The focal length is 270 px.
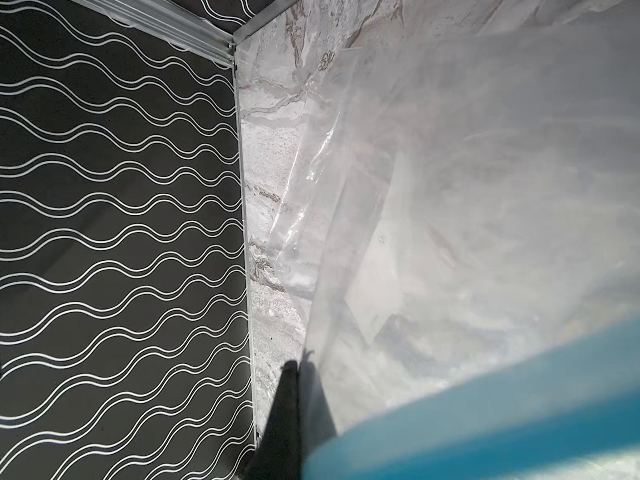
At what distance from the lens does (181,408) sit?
16.45 inches

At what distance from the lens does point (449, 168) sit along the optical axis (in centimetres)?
25.3

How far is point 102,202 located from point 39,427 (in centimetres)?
24.4

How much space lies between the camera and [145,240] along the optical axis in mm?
369

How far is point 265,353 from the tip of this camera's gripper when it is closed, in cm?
36.6

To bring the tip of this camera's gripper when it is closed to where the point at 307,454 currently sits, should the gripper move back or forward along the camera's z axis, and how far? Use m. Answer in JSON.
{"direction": "back", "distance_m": 0.029}

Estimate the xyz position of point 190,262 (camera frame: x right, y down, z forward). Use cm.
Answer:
(-21.2, 3.3, 42.4)

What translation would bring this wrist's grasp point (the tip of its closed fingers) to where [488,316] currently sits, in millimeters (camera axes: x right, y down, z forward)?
(154, 16, 153)

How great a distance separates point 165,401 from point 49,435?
5.08 inches

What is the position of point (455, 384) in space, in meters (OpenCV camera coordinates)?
(0.127, 0.127, 0.273)

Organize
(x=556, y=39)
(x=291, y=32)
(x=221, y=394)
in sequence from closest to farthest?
(x=556, y=39)
(x=291, y=32)
(x=221, y=394)

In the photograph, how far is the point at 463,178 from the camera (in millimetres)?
248

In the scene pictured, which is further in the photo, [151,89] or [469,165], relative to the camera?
[151,89]

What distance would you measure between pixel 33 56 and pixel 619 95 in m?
0.54

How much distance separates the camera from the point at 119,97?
33.8 centimetres

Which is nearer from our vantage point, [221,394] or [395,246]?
[395,246]

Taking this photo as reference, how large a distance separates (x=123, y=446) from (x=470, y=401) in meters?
0.43

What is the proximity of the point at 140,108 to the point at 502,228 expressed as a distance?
0.46m

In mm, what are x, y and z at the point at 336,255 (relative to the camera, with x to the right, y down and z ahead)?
(18, 16, 335)

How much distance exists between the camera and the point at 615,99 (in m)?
0.19

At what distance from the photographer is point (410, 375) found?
0.30m

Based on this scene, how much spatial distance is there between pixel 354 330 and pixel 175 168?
34.5 centimetres

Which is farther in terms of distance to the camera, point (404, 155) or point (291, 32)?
point (291, 32)

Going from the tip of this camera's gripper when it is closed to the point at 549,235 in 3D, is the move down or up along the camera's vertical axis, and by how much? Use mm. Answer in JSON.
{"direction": "up", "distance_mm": 50}

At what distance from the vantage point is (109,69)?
1.076ft

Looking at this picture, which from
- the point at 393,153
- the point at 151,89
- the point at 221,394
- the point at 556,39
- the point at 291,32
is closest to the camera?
the point at 556,39

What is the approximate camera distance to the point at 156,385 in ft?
1.26
